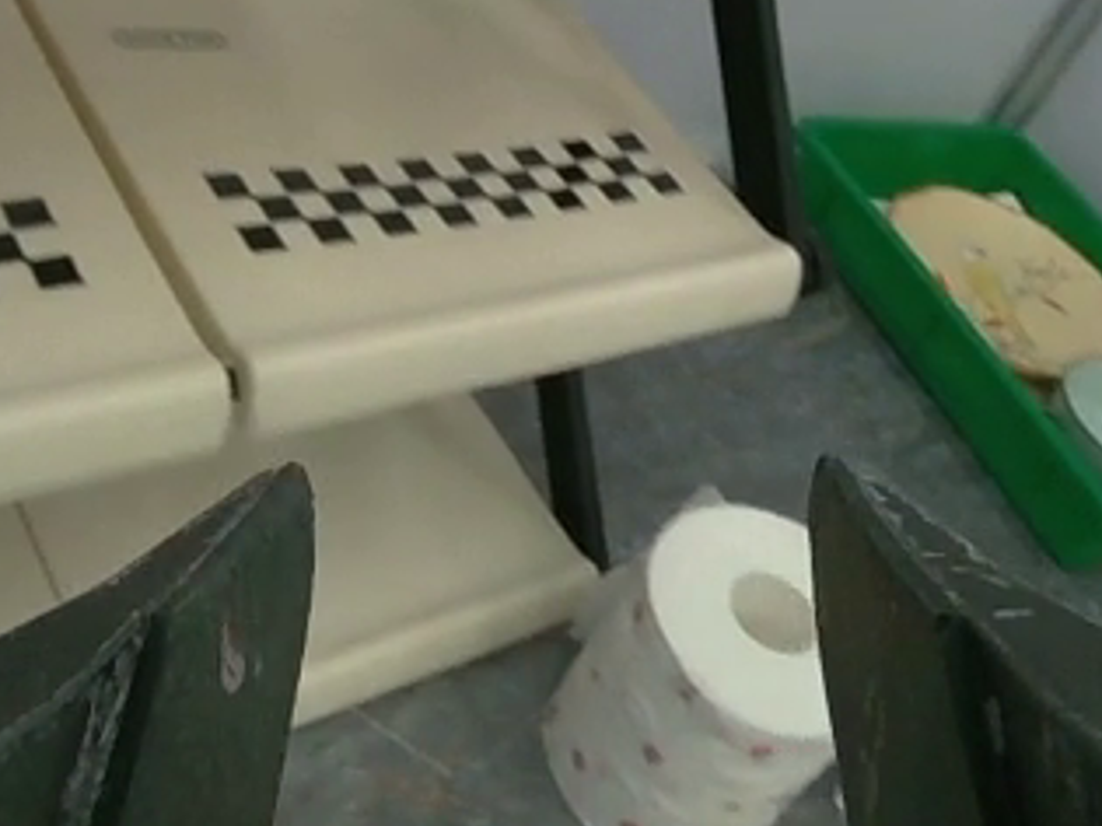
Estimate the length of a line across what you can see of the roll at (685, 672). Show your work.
True size: about 10.5 cm
Opposite edges: (602, 612), (820, 771)
Size in pixels = sqrt((820 - 602)^2 + (771 - 612)^2) = 270 px
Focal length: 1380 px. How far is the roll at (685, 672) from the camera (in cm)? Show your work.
Depth = focal length * true size / size in pixels = 1380 * 10.5 / 270 = 53.7 cm
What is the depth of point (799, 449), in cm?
80.9
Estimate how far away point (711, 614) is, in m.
0.534
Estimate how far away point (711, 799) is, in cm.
53.8
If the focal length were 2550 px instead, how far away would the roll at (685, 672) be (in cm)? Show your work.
Depth = focal length * true size / size in pixels = 2550 * 10.5 / 270 = 99.2 cm
